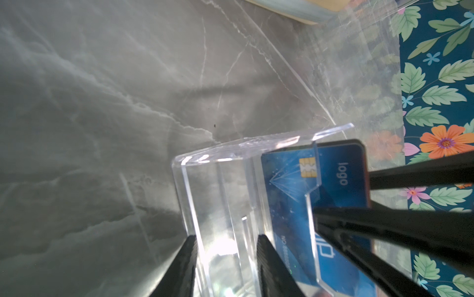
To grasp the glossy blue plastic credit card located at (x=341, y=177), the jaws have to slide right.
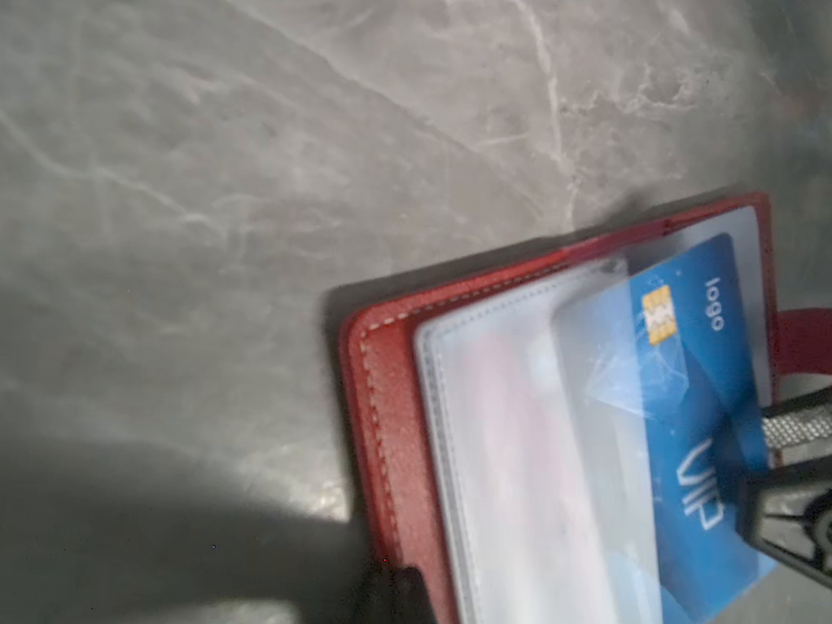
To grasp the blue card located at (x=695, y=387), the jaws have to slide right.
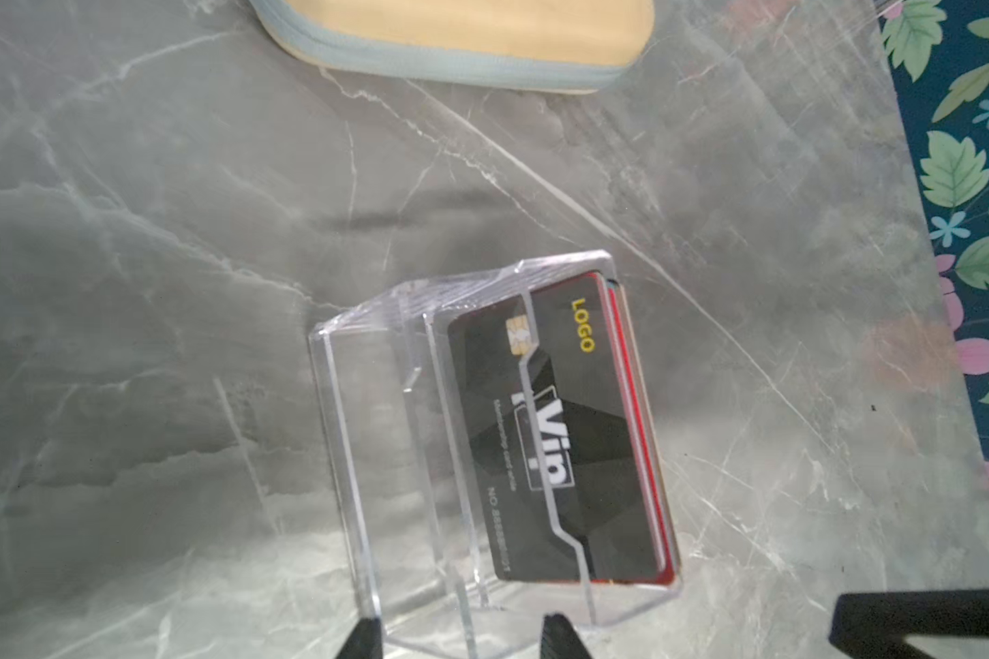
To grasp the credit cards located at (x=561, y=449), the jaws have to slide right.
